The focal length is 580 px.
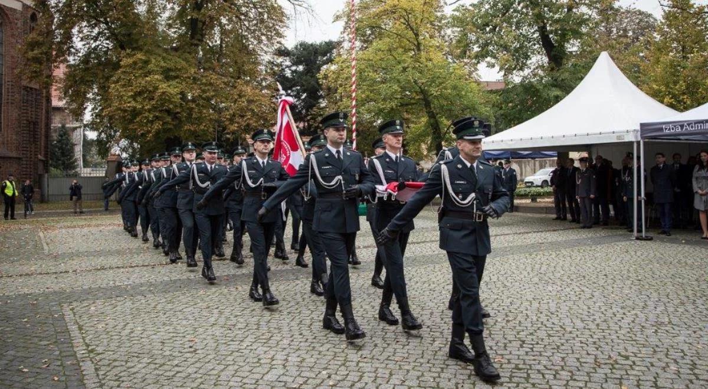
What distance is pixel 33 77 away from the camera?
97.4 feet

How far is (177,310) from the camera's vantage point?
22.8 ft

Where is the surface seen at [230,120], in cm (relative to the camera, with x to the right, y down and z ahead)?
(-604, -361, 2834)

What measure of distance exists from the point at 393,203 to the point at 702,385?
337 centimetres

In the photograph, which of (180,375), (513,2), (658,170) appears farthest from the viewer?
(513,2)

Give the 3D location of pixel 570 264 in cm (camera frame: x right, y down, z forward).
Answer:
(367, 119, 983)

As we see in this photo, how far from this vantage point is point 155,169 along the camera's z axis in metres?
13.6

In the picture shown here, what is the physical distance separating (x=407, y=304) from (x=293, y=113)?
41.6m

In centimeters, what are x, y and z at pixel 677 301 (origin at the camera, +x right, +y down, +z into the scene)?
(393, 131, 705)

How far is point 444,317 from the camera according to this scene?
6367 mm

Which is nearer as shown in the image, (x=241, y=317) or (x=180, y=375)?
(x=180, y=375)

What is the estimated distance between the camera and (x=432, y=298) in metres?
7.30

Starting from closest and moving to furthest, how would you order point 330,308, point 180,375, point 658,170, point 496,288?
1. point 180,375
2. point 330,308
3. point 496,288
4. point 658,170

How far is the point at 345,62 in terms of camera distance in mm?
32875

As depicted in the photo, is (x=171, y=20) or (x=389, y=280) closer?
(x=389, y=280)

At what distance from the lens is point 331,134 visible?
5.94 m

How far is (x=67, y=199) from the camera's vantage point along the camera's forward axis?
1597 inches

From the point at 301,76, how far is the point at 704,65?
104ft

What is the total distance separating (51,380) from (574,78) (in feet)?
83.6

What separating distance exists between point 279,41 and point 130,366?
2912cm

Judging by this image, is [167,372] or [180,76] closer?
[167,372]

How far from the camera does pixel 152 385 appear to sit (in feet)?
14.9

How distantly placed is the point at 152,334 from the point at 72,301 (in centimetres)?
231
